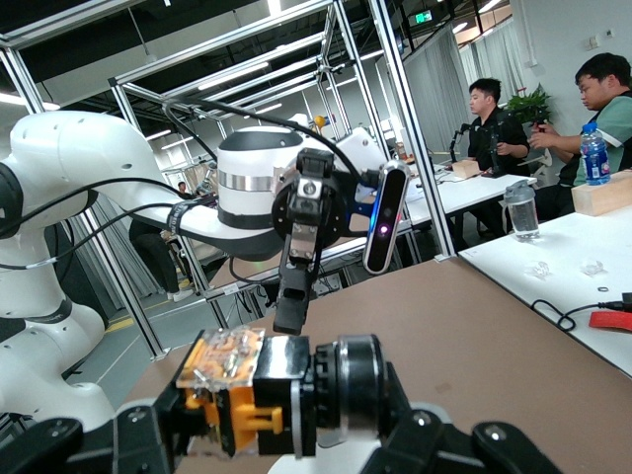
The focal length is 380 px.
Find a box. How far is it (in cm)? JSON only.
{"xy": [599, 199], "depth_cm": 126.7}
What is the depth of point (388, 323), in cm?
108.1
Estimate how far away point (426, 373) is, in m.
0.823
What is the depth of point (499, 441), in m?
0.099
